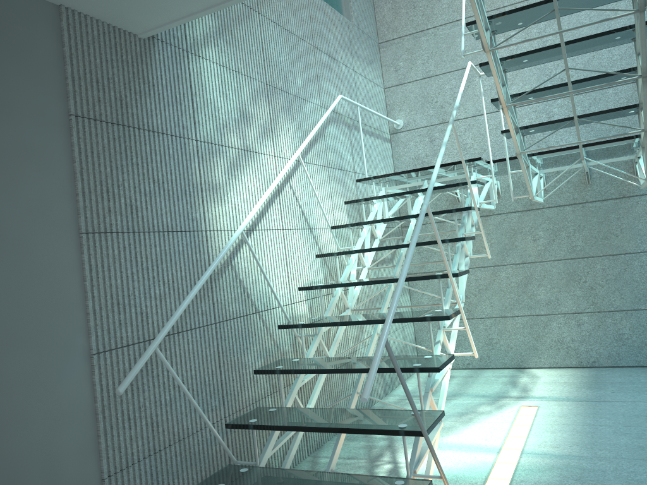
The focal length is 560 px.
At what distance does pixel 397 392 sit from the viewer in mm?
4069

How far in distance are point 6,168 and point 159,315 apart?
76 centimetres

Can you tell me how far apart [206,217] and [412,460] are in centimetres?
129

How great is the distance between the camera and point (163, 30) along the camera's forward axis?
2.20 m

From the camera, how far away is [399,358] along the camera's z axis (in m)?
2.34

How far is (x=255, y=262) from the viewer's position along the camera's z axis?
2.76 metres

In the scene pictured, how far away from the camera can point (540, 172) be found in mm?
3952

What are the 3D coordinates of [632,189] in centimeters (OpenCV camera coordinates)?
(221, -24, 401)

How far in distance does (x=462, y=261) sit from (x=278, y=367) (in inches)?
46.1

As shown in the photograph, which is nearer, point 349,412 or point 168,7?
point 168,7

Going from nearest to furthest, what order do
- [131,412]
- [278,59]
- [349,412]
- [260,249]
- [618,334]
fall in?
[131,412] < [349,412] < [260,249] < [278,59] < [618,334]

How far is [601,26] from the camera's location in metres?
4.09

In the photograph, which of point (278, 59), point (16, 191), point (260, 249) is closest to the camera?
point (16, 191)

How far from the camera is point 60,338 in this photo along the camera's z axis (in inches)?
69.3

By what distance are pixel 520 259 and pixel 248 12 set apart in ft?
9.00

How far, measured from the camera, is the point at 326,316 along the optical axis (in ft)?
9.46

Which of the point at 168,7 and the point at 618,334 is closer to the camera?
the point at 168,7

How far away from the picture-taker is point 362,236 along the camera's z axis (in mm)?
3443

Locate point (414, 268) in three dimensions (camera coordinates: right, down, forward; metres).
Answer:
(0.77, 0.39, 4.73)

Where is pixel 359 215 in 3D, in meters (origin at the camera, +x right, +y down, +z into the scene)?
(0.26, -0.05, 4.01)

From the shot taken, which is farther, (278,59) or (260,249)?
(278,59)

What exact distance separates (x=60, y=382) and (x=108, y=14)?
129 cm

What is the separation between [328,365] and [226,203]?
0.87 m
